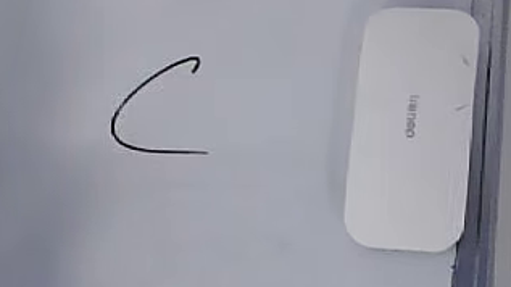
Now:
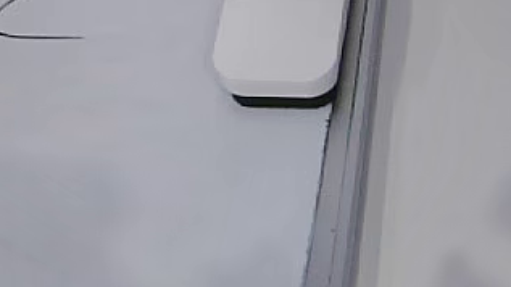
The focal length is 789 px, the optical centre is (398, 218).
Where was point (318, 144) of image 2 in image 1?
[446, 286]
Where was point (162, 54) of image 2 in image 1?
[284, 172]
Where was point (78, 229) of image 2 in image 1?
out of view
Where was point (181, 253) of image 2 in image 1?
out of view
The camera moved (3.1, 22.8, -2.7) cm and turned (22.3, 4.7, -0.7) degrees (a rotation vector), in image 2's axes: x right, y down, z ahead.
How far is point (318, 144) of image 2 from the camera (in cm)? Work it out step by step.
In image 1: (446, 286)
Lens distortion: small
Corrected for the turn = (446, 286) rotated by (-22.3, -4.7, 0.7) degrees = (379, 624)
Parallax in y = 624 − 144 = 480 px
Pixels from centre = 624 − 218 = 406 px
Depth = (focal length × move down − pixels from centre × move ahead) / parallax = (789 × 22.8 − 406 × (-2.7)) / 480 = (17989.2 − (-1096.2)) / 480 = 19085.4 / 480 = 39.8 cm
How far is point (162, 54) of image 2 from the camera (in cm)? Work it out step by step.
In image 1: (284, 172)
Lens distortion: small
Corrected for the turn = (284, 172) rotated by (-22.3, -4.7, 0.7) degrees = (206, 489)
Parallax in y = 489 − 54 = 435 px
Pixels from centre = 489 − 218 = 271 px
Depth = (focal length × move down − pixels from centre × move ahead) / parallax = (789 × 22.8 − 271 × (-2.7)) / 435 = (17989.2 − (-731.7)) / 435 = 18720.9 / 435 = 43.0 cm
